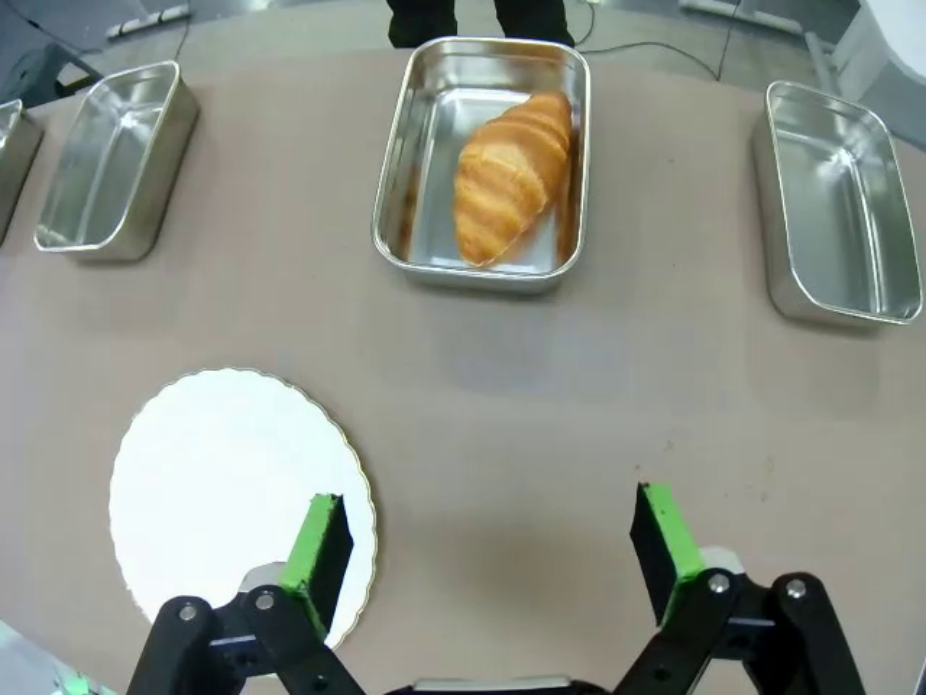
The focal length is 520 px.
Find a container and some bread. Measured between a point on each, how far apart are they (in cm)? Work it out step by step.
Container: pixel (841, 246), depth ≈ 33.3 cm
Bread: pixel (515, 155), depth ≈ 31.6 cm
Gap in the image plane ≈ 26.9 cm
Depth gap = 33.3 - 31.6 = 1.7 cm
Total distance = √(gap in the image plane² + depth gap²) = √(26.9² + 1.7²) = 27.0 cm
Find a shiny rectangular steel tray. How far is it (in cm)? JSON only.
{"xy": [136, 116], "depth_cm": 40.7}
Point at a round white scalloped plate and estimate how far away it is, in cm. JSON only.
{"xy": [226, 456], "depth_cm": 33.8}
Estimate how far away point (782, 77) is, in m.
1.32
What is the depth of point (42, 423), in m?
0.37
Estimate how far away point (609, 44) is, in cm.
137.9
